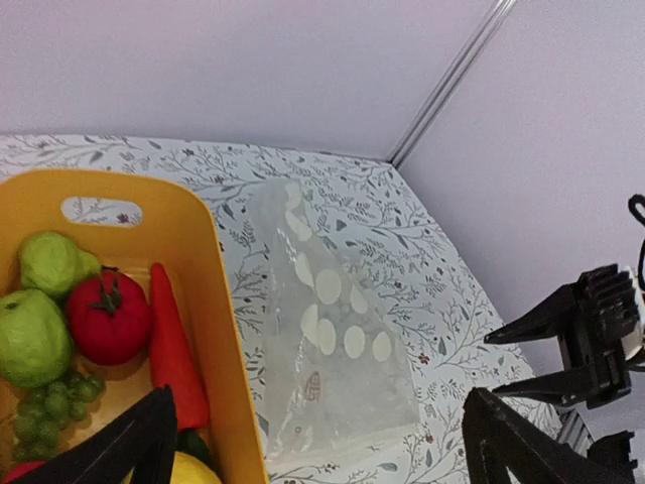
If a card slides sideways across the lens and the red pepper seen at (x=171, y=348) is still visible after the green apple is hidden, which side did the card come from, left or right?
left
Tap the red pepper seen at (x=171, y=348) on its side nearest the green apple. Does it scoot left or right as the camera sees it?
right
Would nudging the camera leftward bring the tomato seen at (x=105, y=317) closer to the middle of the view?
yes
If an editor dragged the two together until they overlapped, respecting occlusion by depth, which of the red pepper seen at (x=171, y=348) or the green apple would stay fully visible?
the green apple
If you were aiming the camera, would you swing it left or right to put the tomato seen at (x=105, y=317) dead centre?
left
